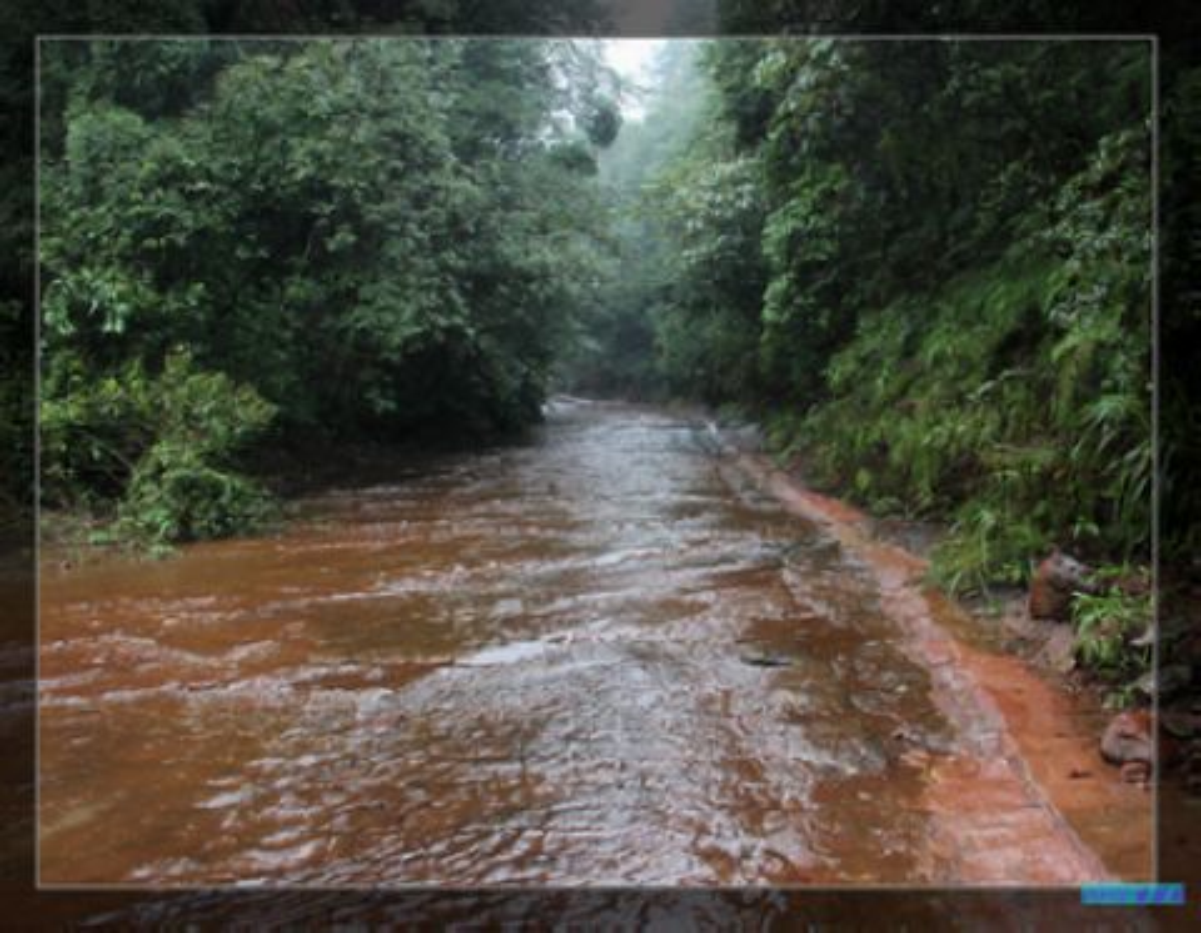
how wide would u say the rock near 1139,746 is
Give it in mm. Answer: 320 mm
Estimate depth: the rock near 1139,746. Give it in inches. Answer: 136.9 in
